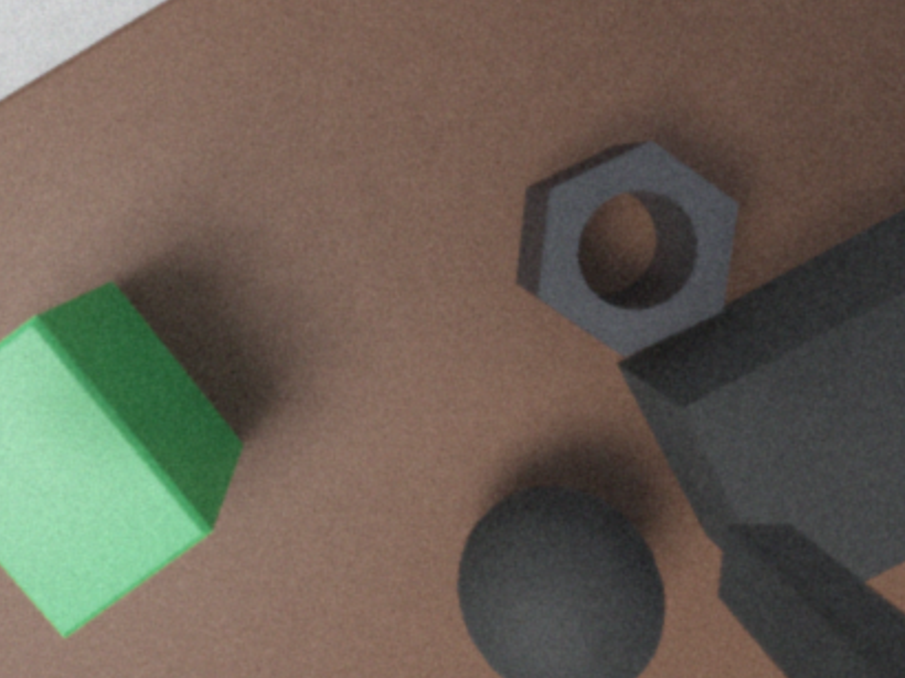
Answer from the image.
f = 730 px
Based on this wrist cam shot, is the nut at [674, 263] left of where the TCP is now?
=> no
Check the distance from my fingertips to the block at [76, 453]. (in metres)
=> 0.055 metres
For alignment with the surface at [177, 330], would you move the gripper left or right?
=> left
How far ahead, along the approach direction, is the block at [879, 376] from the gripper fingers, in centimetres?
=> 4.2 centimetres
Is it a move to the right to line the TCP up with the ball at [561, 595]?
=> yes
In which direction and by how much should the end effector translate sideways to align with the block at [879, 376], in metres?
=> 0.102 metres right
